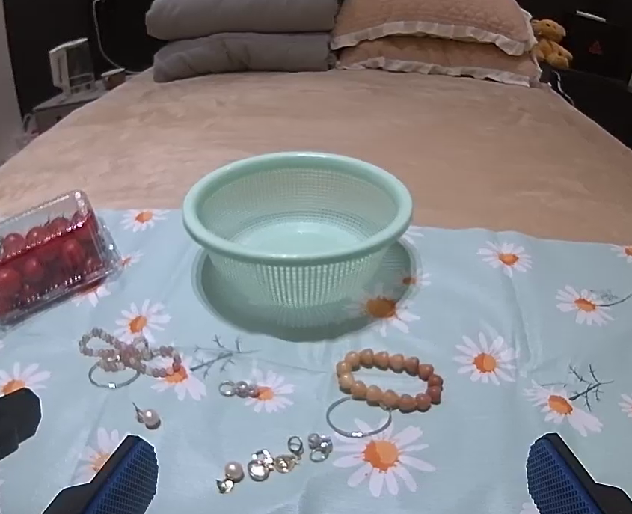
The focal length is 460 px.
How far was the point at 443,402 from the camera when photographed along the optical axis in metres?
0.314

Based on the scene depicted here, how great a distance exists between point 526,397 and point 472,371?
0.161ft

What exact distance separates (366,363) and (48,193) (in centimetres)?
62.6

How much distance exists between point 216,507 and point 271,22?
1.436m

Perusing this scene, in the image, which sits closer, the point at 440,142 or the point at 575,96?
the point at 440,142

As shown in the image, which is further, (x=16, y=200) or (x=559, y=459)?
(x=16, y=200)

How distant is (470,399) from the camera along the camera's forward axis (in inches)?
12.39

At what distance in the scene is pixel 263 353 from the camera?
1.187ft

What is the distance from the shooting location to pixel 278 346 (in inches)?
14.51

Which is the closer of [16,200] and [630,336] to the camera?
[630,336]

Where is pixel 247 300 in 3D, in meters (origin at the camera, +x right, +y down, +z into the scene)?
(-0.062, 0.039, 0.415)

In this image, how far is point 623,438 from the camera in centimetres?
26.5

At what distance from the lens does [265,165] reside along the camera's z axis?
1.633ft

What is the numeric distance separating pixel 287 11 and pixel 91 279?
120.9 centimetres

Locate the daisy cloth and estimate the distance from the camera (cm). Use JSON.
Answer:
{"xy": [487, 486], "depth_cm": 25.1}

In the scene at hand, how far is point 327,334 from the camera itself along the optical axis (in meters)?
0.379

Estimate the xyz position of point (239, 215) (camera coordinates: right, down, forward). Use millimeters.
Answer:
(-83, -45, 497)

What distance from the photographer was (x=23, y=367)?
13.58 inches
